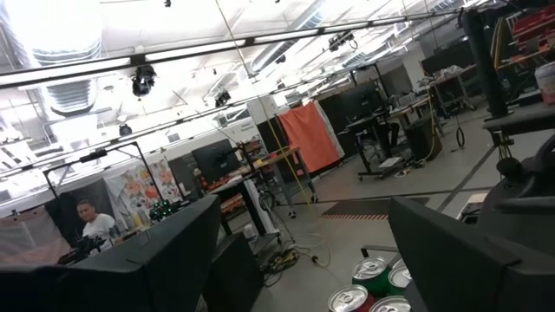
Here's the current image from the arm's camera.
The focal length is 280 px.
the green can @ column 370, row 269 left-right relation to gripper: Right.
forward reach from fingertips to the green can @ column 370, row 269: 0.22 m.
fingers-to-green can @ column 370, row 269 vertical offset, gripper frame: Down 0.23 m.
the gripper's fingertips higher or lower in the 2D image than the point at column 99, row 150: Lower.
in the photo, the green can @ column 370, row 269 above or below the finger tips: Below.
